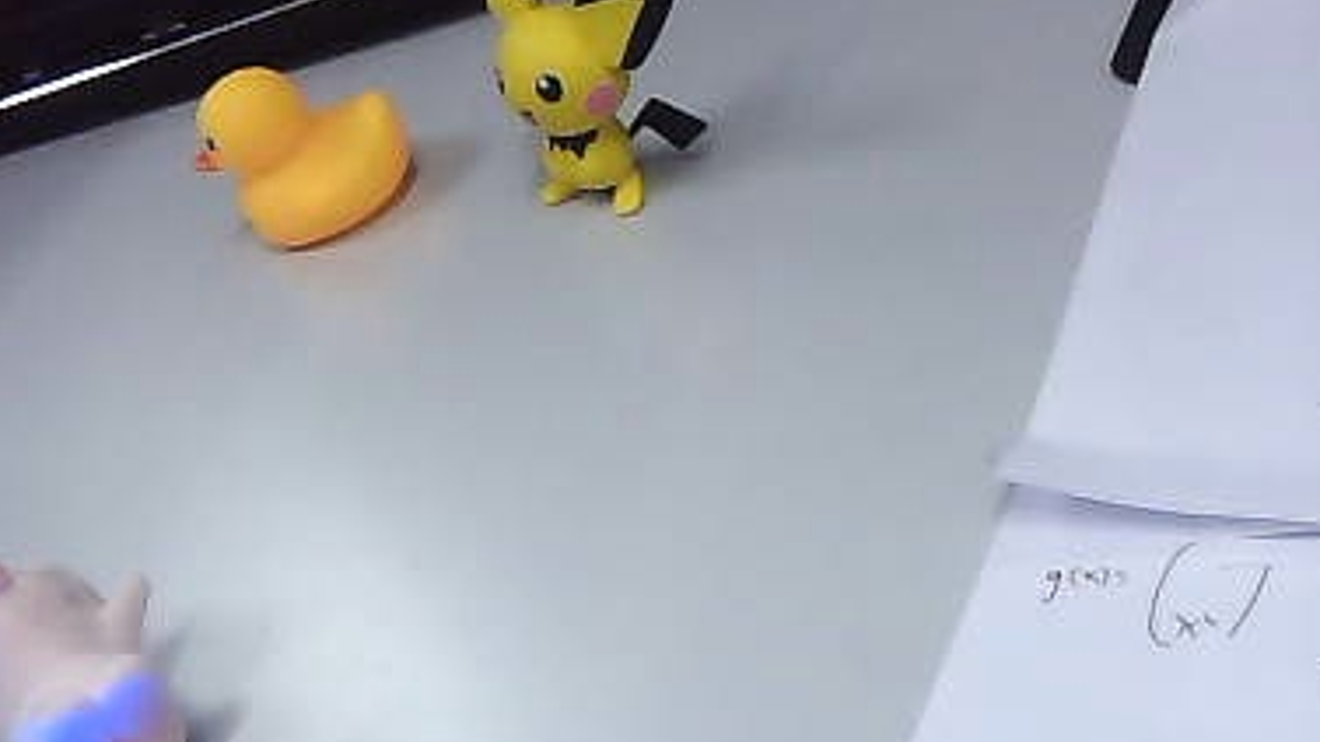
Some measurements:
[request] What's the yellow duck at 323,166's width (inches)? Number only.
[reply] 2.0
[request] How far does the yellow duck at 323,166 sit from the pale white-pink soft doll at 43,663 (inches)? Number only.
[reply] 7.3
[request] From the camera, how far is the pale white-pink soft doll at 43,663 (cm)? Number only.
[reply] 27.6
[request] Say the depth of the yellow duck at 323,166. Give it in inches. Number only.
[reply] 16.4
